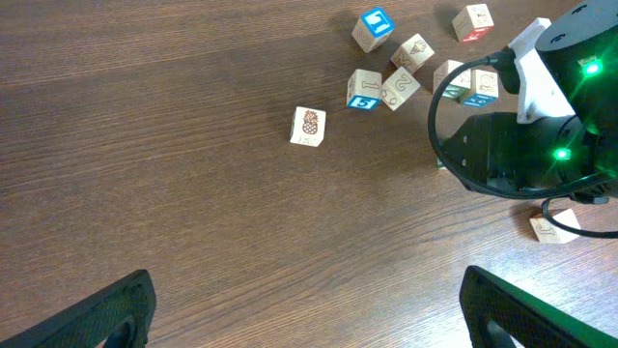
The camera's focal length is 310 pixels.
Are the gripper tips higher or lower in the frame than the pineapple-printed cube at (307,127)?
In the frame, the gripper tips appear lower than the pineapple-printed cube at (307,127).

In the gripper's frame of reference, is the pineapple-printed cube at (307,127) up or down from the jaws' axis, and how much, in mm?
Go 22 mm down.

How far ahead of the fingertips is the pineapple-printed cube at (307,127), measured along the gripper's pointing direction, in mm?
229 mm in the pointing direction.

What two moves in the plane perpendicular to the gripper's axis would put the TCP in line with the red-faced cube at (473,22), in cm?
You'd move 19.9 cm right and 7.2 cm up.

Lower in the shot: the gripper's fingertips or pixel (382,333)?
Pixel (382,333) is lower in the shot.

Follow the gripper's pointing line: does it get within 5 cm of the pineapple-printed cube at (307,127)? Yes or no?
Yes

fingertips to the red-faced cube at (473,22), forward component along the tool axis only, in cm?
34.9 cm ahead.

